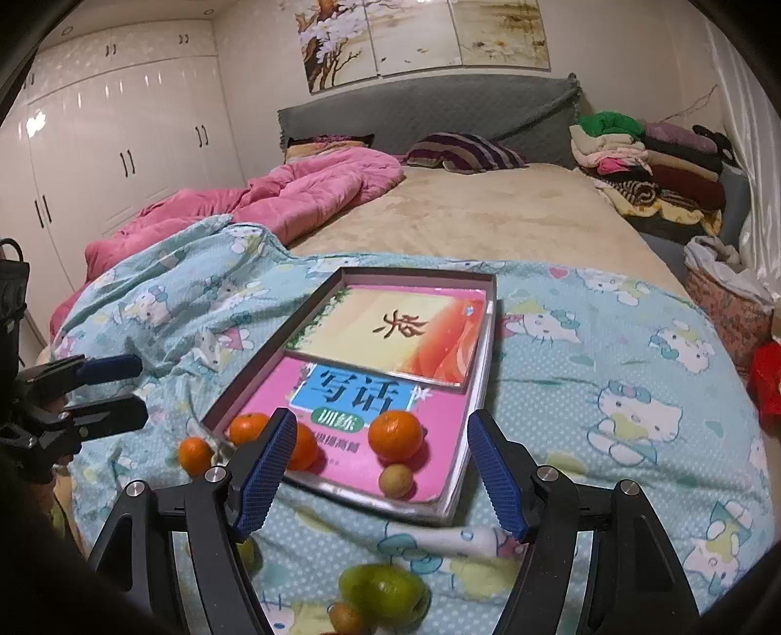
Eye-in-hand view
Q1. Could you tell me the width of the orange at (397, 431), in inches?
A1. Roughly 1.5 inches.

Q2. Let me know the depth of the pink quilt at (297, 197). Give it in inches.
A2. Roughly 28.8 inches.

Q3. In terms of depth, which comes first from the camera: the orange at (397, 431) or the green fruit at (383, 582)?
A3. The green fruit.

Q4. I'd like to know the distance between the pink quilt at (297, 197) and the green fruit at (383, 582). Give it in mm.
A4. Roughly 827 millimeters.

